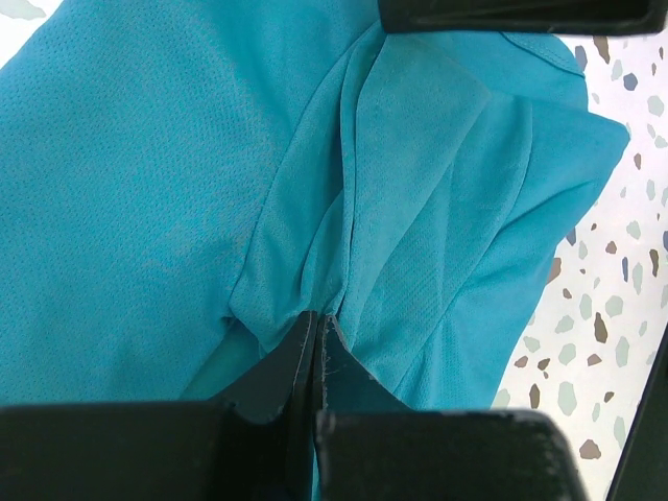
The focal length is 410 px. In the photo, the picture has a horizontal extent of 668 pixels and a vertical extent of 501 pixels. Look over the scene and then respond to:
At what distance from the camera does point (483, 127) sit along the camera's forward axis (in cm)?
20.1

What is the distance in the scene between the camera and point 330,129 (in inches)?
6.33

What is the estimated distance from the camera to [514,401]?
0.220 meters

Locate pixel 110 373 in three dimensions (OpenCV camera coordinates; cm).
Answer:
(-7.7, 4.0, 13.4)

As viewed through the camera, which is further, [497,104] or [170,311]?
[497,104]

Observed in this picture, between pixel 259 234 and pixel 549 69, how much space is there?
0.188 metres

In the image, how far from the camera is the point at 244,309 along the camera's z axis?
0.138 m

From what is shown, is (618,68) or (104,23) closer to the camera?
(104,23)

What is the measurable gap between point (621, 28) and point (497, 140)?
0.366 ft

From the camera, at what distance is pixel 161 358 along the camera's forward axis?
0.458 feet

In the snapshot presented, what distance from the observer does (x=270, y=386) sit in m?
0.081

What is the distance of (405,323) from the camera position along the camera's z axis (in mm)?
169

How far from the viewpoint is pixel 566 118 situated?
0.215 meters

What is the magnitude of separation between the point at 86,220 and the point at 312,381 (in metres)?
0.095

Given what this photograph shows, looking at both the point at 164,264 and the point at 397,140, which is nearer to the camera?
the point at 164,264

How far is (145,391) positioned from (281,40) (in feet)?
0.454

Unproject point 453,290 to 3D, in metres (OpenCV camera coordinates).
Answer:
(0.049, 0.016, 0.177)

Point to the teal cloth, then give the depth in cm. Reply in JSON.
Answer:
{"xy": [136, 209], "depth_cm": 13.5}
